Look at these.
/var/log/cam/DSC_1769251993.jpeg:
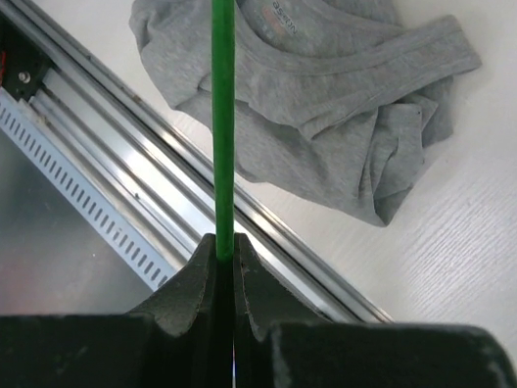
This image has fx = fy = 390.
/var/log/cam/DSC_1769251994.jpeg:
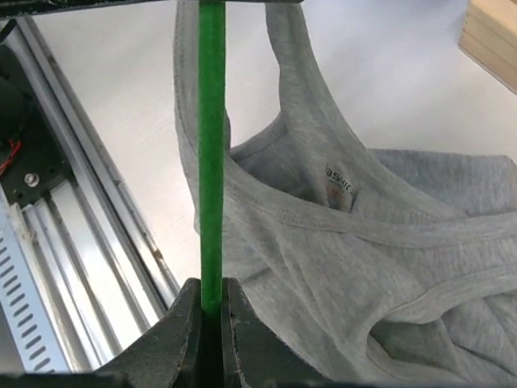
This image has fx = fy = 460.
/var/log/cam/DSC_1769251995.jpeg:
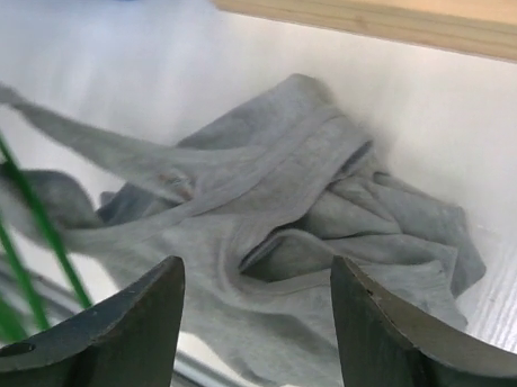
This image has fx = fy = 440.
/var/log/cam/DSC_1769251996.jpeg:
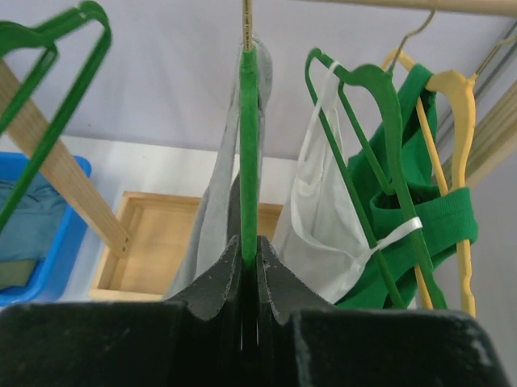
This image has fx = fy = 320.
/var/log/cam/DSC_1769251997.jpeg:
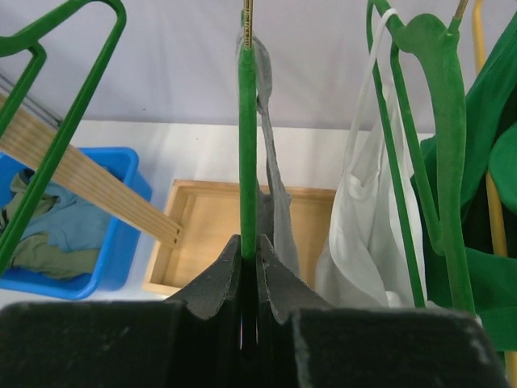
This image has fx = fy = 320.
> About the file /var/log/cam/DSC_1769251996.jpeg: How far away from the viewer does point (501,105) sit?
Roughly 0.29 m.
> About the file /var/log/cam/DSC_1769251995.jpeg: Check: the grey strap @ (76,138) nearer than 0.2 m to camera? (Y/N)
N.
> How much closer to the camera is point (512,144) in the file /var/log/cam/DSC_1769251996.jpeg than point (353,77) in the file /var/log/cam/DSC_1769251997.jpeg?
0.29 m.
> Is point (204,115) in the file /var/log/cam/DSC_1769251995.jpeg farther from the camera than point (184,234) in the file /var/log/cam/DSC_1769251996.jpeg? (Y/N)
N.
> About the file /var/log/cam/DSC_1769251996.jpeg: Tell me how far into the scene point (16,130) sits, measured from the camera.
Roughly 0.35 m.
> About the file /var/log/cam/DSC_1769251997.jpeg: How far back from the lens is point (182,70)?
Roughly 0.65 m.
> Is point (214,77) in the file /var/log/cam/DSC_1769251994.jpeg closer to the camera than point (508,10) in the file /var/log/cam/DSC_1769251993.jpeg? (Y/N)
Y.
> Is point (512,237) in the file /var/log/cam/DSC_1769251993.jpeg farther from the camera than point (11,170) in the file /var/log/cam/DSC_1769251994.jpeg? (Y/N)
N.
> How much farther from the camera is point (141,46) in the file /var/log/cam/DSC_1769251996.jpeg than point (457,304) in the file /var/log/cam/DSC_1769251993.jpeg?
0.30 m.
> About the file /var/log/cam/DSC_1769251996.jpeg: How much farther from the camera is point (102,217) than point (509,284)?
Roughly 0.09 m.
